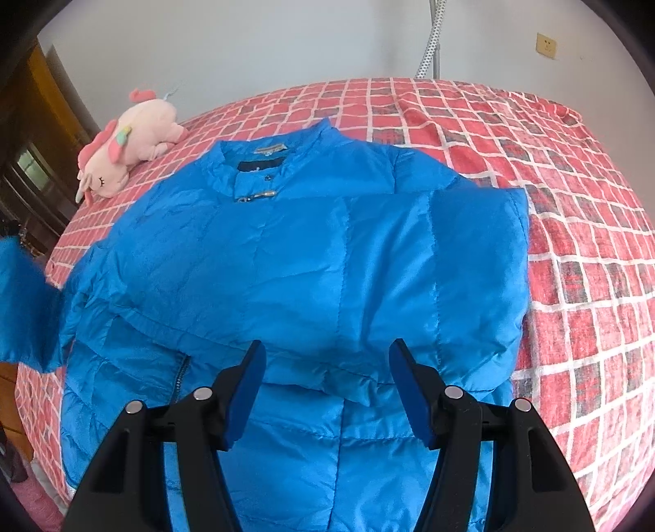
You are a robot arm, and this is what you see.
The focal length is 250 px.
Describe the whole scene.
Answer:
A bright blue padded jacket lies on a surface covered with a red checked cloth, and one sleeve stretches out to the left. A pale stuffed toy with pink parts rests near the back edge, in front of a plain light wall. Two dark gripper fingers reach in from the bottom of the view.
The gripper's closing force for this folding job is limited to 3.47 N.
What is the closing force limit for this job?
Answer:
3.47 N
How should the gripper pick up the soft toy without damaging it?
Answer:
Gently, with a light squeeze
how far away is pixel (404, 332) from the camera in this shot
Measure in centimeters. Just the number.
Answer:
13.8
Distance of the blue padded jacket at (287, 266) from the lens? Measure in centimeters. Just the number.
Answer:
17.5
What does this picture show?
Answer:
A blue padded jacket is spread out on a red and white checked cloth, with a soft toy behind it and two dark gripper fingers in front.
